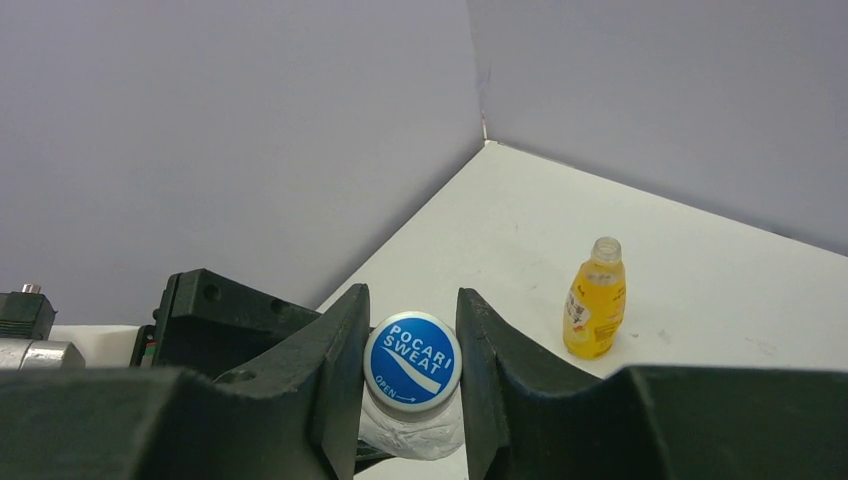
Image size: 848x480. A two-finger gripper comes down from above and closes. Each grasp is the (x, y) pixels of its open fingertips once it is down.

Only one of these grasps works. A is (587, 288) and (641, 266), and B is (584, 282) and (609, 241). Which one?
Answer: B

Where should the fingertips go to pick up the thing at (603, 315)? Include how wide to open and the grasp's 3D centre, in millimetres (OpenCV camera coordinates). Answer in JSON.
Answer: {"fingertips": [[574, 269], [628, 250]], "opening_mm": 65, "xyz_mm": [204, 24, 489]}

